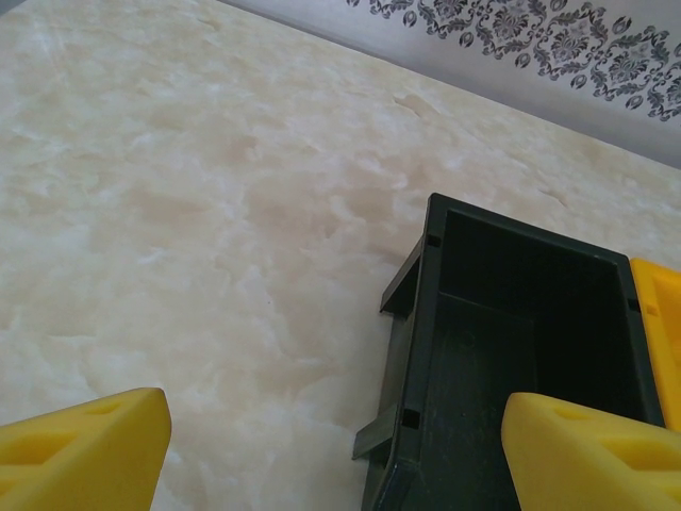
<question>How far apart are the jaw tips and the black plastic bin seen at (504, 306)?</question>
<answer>Around 22.4 centimeters</answer>
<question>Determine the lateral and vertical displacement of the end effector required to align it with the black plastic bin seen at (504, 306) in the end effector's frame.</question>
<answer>Right: 11.5 centimeters / down: 8.2 centimeters</answer>
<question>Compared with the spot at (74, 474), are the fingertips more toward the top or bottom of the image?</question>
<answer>Top</answer>
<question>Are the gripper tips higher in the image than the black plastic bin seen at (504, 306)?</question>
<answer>No</answer>
